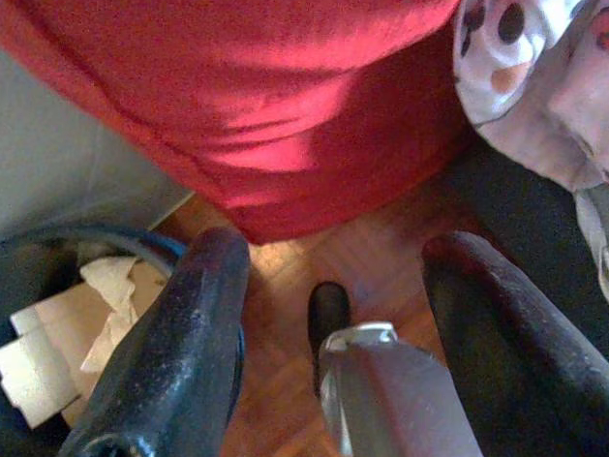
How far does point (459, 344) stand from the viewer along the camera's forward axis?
83 mm

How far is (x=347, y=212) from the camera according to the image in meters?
0.579

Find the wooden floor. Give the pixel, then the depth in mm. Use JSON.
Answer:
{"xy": [384, 258], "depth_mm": 649}

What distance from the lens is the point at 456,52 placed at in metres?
0.261

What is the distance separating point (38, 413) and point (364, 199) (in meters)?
0.492

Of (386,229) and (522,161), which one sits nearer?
(522,161)

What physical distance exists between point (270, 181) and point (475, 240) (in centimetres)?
27.7

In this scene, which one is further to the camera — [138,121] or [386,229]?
[386,229]

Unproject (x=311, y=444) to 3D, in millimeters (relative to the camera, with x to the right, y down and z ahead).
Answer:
(10, 349, 623)

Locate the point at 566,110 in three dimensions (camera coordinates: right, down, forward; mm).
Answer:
(186, -83, 271)

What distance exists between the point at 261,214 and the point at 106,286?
240mm

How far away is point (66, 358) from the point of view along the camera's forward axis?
0.497 meters

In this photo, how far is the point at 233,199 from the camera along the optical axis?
37.2 cm

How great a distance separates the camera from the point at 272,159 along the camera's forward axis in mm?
314

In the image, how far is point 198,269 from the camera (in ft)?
0.248

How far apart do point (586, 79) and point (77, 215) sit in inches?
19.52

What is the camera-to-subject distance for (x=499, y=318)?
0.224 ft

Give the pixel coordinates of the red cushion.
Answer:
(248, 91)

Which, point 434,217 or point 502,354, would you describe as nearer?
point 502,354
